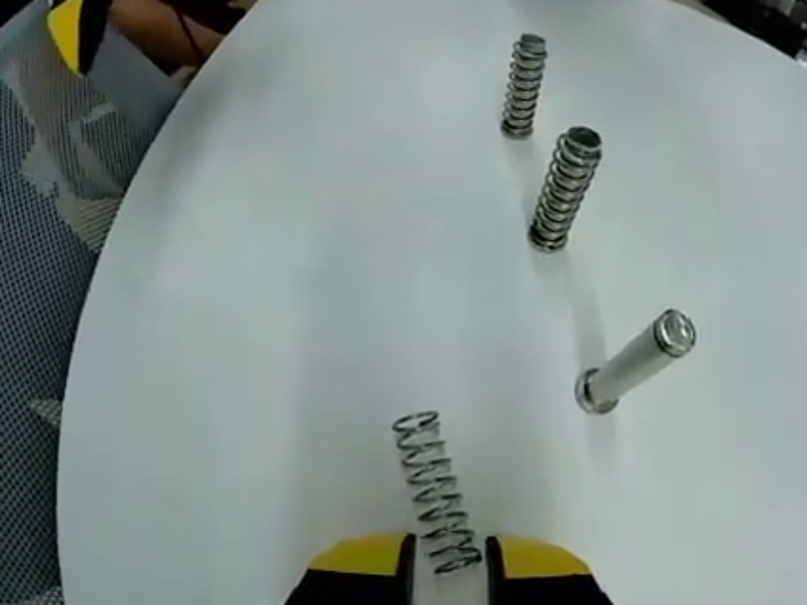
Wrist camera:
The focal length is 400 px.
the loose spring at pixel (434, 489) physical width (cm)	1.6
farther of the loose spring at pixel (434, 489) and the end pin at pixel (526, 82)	end pin
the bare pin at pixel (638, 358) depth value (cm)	9.8
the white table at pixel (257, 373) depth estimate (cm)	14.2
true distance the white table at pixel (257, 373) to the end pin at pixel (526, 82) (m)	0.172
